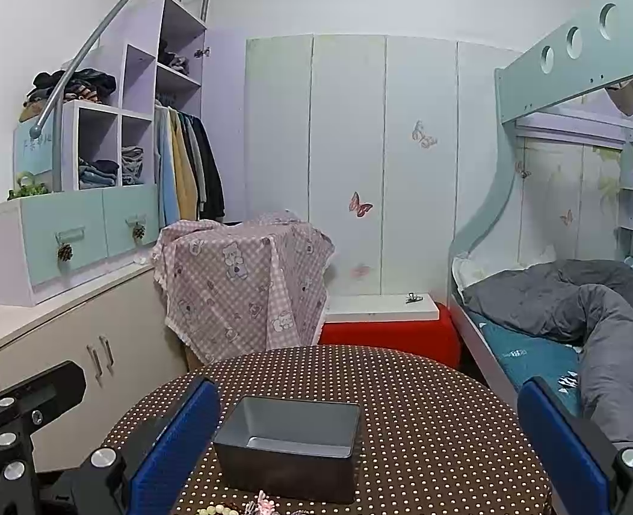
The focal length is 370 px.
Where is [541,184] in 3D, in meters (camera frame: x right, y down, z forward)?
(1.234, -0.428, 1.764)

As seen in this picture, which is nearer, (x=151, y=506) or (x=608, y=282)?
(x=151, y=506)

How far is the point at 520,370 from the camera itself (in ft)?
3.346

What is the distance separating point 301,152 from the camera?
6.313ft

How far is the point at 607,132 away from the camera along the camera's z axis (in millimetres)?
1596

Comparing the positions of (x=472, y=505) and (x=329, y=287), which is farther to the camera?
(x=329, y=287)

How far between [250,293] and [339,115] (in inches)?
42.66

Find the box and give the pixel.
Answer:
(289,447)

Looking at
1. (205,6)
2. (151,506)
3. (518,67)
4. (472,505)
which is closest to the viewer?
(151,506)

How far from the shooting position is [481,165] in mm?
1810

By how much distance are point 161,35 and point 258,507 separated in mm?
2130

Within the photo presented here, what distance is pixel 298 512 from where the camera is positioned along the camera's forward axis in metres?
0.298

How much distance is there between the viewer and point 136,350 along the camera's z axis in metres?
1.139

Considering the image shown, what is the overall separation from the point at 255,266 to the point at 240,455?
1002mm

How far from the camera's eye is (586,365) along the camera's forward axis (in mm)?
759

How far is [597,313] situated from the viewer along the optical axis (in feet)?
3.067

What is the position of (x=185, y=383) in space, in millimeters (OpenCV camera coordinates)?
(-224, 205, 570)

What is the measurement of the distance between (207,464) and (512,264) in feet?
6.355
